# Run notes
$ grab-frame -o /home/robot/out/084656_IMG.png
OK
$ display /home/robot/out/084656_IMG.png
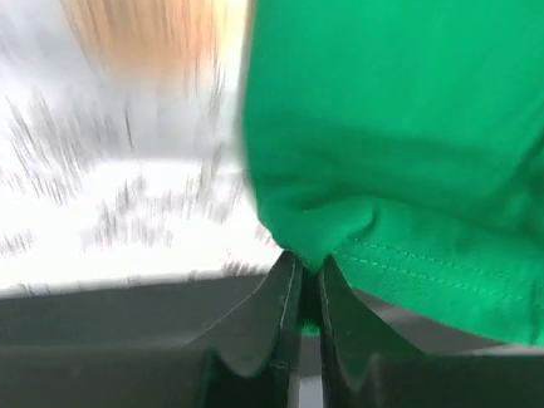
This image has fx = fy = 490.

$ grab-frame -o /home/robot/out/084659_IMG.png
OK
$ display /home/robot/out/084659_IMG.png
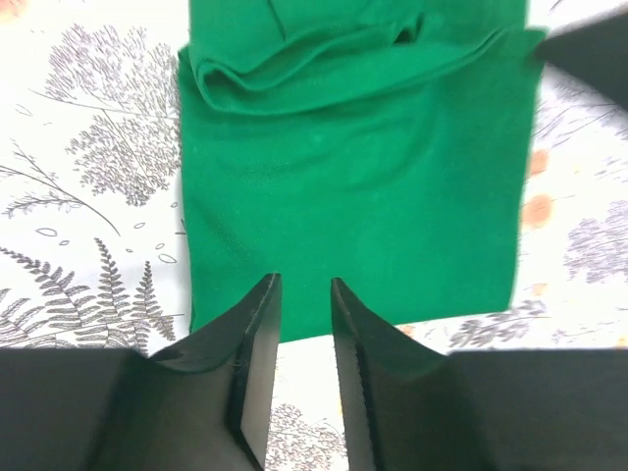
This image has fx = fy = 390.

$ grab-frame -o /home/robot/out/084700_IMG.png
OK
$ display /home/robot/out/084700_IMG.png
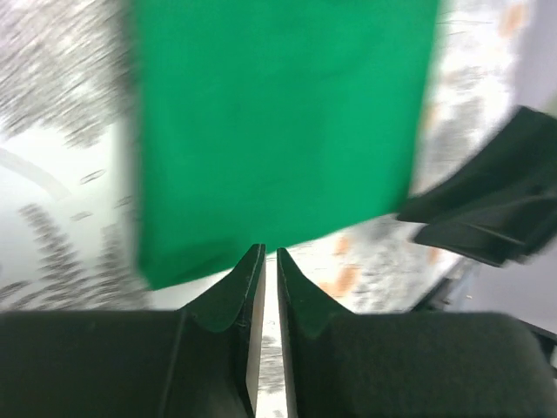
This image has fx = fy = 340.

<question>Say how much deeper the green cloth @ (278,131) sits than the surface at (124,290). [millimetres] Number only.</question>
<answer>40</answer>
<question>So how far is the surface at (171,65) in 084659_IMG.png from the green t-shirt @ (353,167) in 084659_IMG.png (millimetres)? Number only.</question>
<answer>114</answer>
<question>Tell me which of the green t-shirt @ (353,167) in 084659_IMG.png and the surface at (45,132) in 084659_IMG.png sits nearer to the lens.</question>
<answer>surface at (45,132) in 084659_IMG.png</answer>
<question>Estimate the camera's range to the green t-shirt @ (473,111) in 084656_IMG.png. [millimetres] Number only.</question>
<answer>167</answer>
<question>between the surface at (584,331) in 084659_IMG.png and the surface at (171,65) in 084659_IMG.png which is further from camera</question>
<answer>surface at (584,331) in 084659_IMG.png</answer>
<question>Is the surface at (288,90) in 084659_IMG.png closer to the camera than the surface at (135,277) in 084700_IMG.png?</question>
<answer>no</answer>
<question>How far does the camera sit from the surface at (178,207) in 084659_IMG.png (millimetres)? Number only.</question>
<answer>213</answer>
